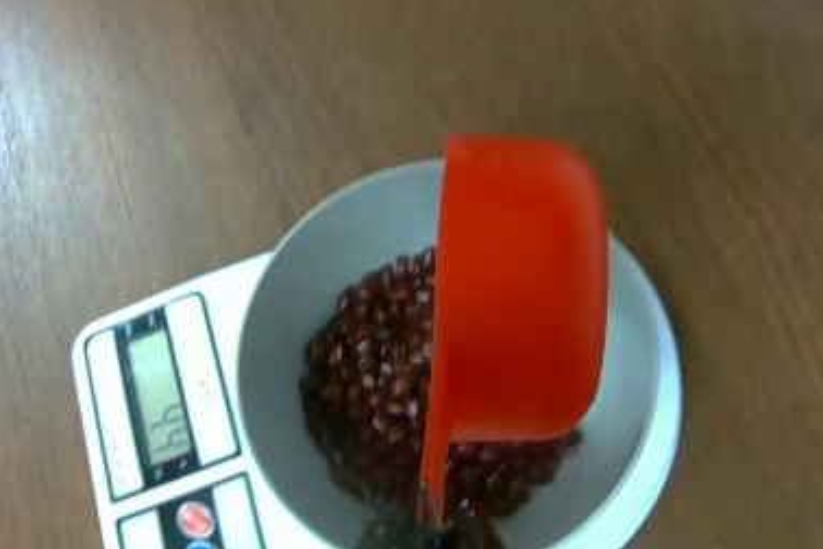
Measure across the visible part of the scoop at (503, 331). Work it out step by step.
Real size ~ 2.6 cm
Endpoints: (433, 326), (605, 339)
Size in the image = sqrt((605 - 433)**2 + (339 - 326)**2) = 172 px
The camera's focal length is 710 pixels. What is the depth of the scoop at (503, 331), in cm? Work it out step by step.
Distance from the camera = focal length * real size / size in the image = 710 * 2.6 / 172 = 10.7 cm
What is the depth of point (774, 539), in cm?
25.6
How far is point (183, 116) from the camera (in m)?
0.332
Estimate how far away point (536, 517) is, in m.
0.210
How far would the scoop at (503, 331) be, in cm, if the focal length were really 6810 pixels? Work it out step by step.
Distance from the camera = focal length * real size / size in the image = 6810 * 2.6 / 172 = 102.9 cm
